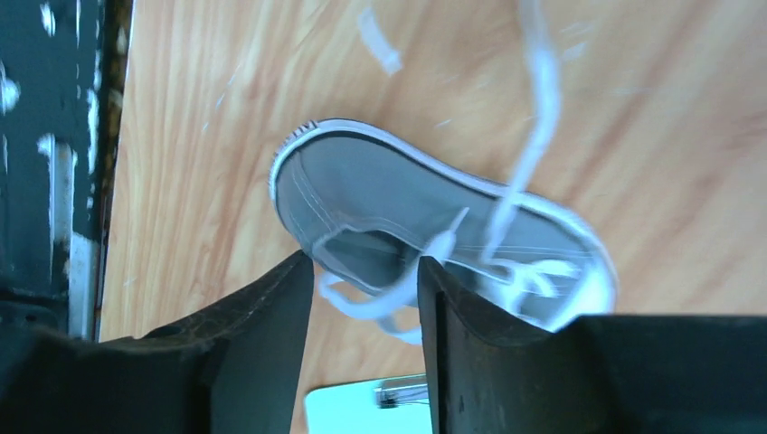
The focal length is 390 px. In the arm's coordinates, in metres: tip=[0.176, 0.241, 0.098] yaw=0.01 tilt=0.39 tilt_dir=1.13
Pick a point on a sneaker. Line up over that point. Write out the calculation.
Sneaker: at (379, 208)
Spot straight below the gripper: (349, 191)
Offset right in the image ~ 0.015 m
Offset up in the image ~ -0.010 m
Image right, in the arm's axes = (cos(yaw), sin(yaw)) = (cos(0.01), sin(0.01)) = (1.000, 0.010)
Image up, in the arm's axes = (-sin(yaw), cos(yaw)) = (-0.010, 1.000)
Move = offset right * image right + offset up * image up = 0.015 * (1.000, 0.010) + (-0.010) * (-0.010, 1.000) = (0.015, -0.010) m
New position = tip + move = (0.176, 0.241) + (0.015, -0.010) = (0.191, 0.231) m
Distance to move = sqrt(0.015**2 + (-0.010)**2) = 0.018 m
Lined up before moving (within 0.02 m)? 0.018 < 0.02, so yes
